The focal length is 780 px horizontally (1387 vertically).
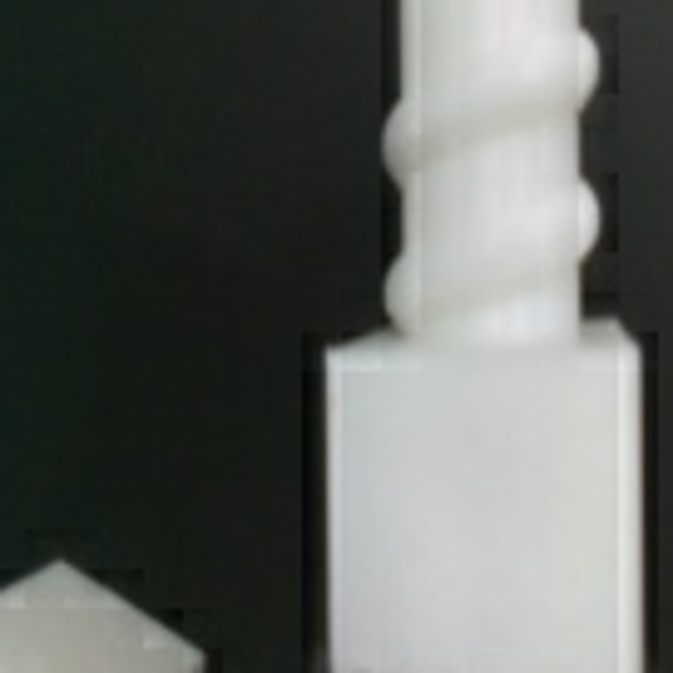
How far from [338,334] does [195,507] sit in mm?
32

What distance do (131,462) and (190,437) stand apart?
0.47 inches

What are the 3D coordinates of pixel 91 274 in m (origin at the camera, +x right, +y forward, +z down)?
(-0.045, 0.151, -0.006)

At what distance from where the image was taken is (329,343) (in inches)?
5.38

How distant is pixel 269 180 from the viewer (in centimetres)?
14.0

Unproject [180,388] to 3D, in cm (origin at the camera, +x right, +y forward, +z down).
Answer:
(-2.8, 14.6, 0.5)

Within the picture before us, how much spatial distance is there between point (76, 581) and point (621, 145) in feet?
0.341

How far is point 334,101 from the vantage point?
13.6cm

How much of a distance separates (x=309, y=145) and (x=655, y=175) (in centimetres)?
5.8

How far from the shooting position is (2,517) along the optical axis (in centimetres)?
15.7

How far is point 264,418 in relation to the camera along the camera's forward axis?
0.461 ft

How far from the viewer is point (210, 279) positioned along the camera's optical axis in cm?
14.4

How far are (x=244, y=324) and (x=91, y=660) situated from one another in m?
0.039

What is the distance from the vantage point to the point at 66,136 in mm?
152

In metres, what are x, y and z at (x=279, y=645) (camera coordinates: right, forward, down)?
(-0.010, 0.140, 0.031)

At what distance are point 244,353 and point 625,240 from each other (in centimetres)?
6.7

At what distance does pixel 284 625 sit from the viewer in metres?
0.140

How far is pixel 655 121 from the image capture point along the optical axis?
12.0 centimetres
